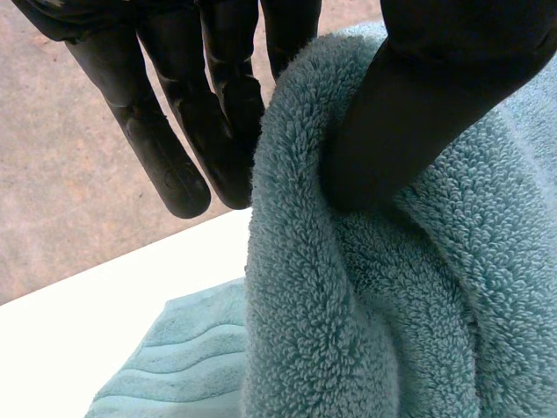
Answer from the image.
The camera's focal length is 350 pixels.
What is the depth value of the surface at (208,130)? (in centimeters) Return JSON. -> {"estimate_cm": 13.0}
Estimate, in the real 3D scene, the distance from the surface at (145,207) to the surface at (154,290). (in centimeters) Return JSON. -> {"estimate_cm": 24.2}
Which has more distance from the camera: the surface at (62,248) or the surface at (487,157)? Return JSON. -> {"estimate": "surface at (62,248)"}
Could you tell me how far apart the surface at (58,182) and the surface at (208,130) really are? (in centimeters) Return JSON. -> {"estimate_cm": 63.7}
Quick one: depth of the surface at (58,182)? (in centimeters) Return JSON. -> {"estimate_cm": 63.9}
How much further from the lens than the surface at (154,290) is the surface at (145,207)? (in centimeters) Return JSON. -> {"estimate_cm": 19.0}
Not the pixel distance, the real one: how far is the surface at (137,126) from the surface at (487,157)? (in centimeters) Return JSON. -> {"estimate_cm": 10.8}
